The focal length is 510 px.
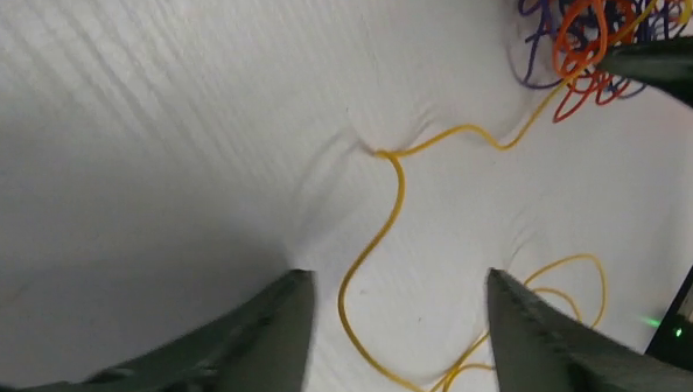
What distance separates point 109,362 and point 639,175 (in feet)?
1.110

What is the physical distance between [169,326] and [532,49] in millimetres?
171

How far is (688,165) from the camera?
41.1cm

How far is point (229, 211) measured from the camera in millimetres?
136

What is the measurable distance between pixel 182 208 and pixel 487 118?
12.4 cm

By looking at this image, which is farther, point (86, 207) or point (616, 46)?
point (616, 46)

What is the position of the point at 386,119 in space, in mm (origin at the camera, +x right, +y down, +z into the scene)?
(13, -24, 164)

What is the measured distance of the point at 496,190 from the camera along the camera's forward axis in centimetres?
21.7

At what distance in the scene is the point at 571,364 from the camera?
7.3cm

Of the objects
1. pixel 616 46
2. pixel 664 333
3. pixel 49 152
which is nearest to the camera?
pixel 49 152

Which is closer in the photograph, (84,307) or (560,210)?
(84,307)

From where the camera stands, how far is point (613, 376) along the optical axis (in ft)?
0.215

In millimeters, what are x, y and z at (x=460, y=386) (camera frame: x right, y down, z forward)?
(56, 94, 241)

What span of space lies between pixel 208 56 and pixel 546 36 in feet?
0.500

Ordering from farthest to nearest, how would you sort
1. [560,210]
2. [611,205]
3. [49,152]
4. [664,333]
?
[664,333] > [611,205] > [560,210] > [49,152]

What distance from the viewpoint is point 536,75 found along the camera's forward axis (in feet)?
0.704

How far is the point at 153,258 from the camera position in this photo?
12.6 cm

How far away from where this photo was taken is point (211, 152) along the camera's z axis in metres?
0.129

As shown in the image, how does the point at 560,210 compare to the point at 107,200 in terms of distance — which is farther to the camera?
the point at 560,210

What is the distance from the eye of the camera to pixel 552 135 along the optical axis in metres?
0.238

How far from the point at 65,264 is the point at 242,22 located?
0.067 m

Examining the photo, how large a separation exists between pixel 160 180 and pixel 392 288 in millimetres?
96

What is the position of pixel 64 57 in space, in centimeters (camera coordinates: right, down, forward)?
(-5.4, -2.7, 10.5)
